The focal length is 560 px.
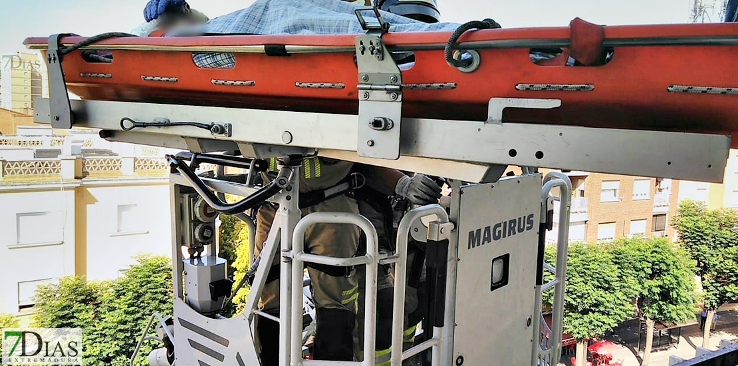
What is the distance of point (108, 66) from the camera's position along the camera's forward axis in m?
2.02

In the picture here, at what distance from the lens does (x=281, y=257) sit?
190cm

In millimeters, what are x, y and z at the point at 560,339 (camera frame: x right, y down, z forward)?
(931, 759, 2736)

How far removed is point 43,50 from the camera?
208cm

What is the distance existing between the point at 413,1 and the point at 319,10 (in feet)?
2.16

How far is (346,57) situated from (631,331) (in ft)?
55.1

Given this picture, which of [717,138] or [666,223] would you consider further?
[666,223]

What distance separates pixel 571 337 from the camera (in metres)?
13.5

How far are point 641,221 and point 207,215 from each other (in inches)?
640

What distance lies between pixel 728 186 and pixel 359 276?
17325 mm

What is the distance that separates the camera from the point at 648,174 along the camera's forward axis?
4.18 feet

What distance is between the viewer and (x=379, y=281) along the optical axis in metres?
2.84

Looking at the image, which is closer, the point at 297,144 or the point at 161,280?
the point at 297,144

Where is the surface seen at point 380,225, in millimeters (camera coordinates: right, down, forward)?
(60, 218, 2906)

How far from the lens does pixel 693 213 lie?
51.3 feet

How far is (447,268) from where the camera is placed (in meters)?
2.06

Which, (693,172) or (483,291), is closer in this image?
(693,172)

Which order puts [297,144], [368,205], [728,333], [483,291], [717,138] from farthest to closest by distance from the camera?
[728,333], [368,205], [483,291], [297,144], [717,138]

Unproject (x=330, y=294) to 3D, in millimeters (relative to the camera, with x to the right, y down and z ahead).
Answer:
(-168, 489, 2469)

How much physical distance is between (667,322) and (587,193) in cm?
375

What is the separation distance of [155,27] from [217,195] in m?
0.70

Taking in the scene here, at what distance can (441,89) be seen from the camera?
153 centimetres

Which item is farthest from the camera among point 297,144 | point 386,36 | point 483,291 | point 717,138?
point 483,291
